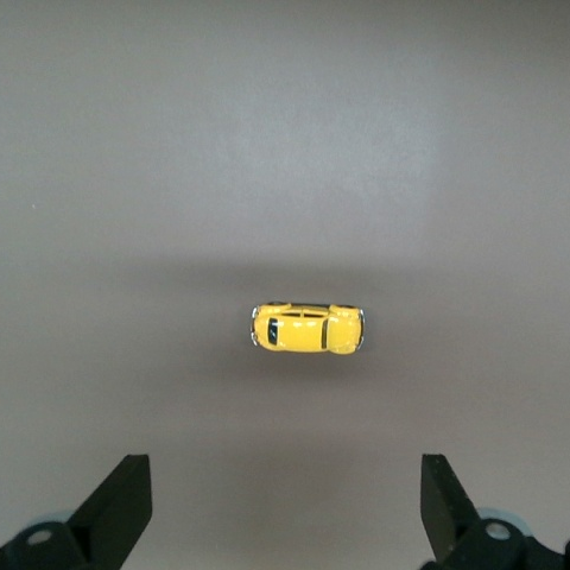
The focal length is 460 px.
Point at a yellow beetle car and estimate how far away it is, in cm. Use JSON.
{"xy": [295, 327], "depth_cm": 43.3}
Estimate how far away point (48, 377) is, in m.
0.471
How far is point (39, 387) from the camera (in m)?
0.473
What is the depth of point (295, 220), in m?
0.448
